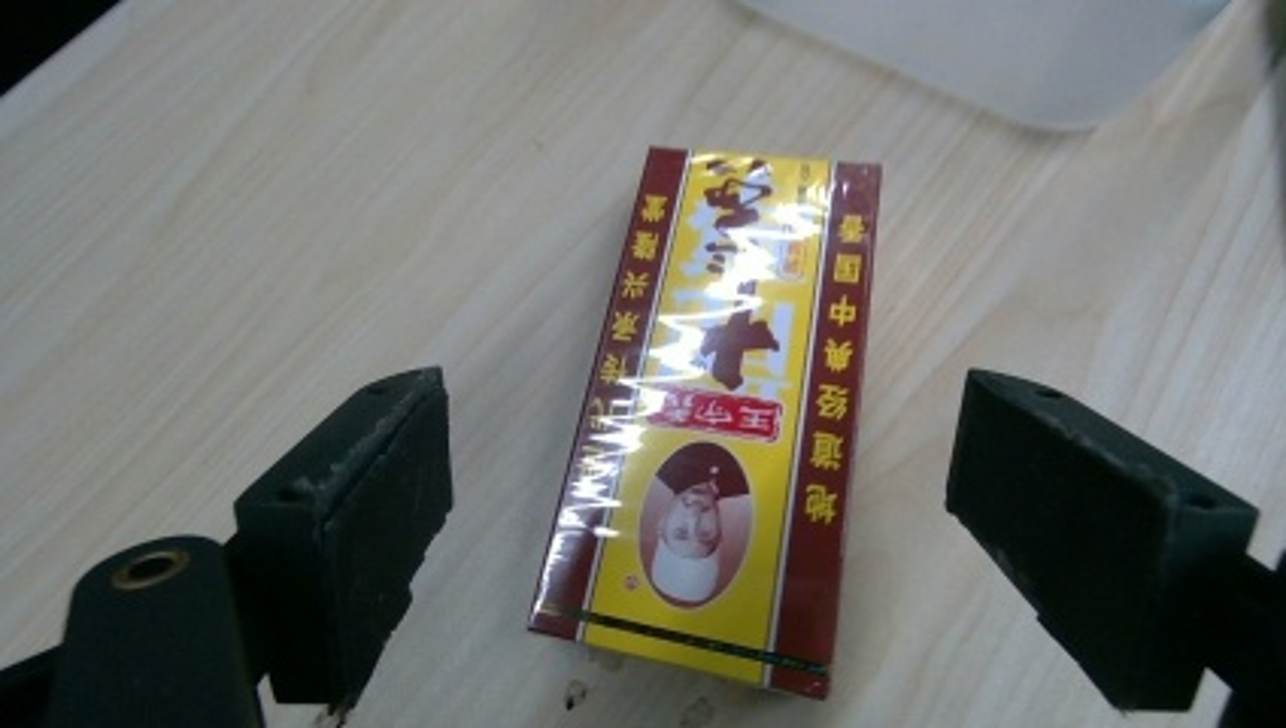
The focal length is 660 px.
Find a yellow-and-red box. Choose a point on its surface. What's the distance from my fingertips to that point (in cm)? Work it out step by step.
Where the fingertips would meet: at (702, 402), depth: about 11.2 cm
Yellow-and-red box: at (708, 411), depth: about 14.2 cm
Forward = object depth - fingertip depth = 14.2 - 11.2 = 3.0 cm
Right of the fingertips: about 0.4 cm
Down from the fingertips: about 0.4 cm
Straight-line distance = sqrt(forward^2 + right^2 + down^2) = sqrt(3.0^2 + 0.4^2 + 0.4^2) = 3.1 cm
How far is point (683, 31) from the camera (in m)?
0.217
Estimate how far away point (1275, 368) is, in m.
0.150
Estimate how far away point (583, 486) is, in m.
0.139
